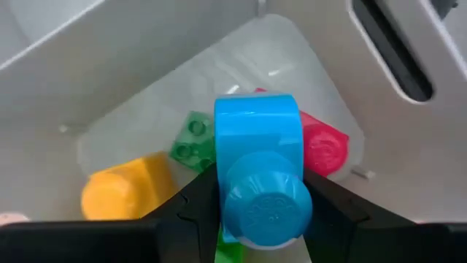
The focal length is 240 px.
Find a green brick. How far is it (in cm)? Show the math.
Location: (191, 142)
Edges: (186, 166), (211, 118)
Span in the image = √((211 − 186)² + (166 − 118)²) = 54 px
Actual span ≈ 3.3 cm
Distance = focal length × actual span / span in the image = 240 × 3.3 / 54 = 14.7 cm
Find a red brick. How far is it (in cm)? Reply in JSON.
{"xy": [325, 146], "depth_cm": 12.2}
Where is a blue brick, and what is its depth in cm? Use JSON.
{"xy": [257, 164], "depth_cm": 7.9}
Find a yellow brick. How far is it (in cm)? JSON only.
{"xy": [120, 191], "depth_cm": 10.7}
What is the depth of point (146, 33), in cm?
10.9
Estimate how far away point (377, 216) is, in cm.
5.9
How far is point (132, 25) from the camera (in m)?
0.10
